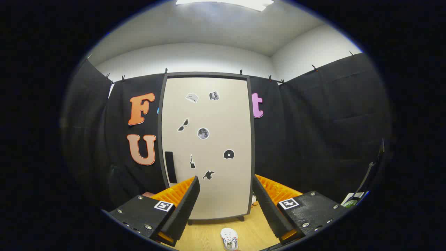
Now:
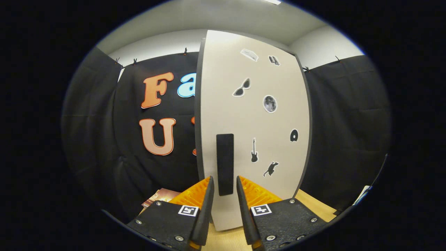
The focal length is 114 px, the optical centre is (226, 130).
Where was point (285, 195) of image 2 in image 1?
[237, 201]
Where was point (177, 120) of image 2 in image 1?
[157, 137]
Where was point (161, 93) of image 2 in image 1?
[144, 112]
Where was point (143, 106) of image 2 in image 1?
[129, 123]
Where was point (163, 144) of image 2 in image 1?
[146, 156]
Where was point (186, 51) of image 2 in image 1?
[166, 71]
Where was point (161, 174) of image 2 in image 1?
[146, 181]
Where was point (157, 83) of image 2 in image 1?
[141, 103]
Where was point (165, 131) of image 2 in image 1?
[148, 145]
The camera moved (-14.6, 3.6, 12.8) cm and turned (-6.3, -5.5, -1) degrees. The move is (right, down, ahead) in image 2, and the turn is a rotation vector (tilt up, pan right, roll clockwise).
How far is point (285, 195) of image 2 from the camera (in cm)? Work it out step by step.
Match in image 1: (237, 201)
Lens distortion: too large to triangulate
Estimated depth ≈ 32.9 cm
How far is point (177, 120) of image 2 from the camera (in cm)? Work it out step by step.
Match in image 1: (157, 137)
Lens distortion: too large to triangulate
Estimated depth ≈ 75.2 cm
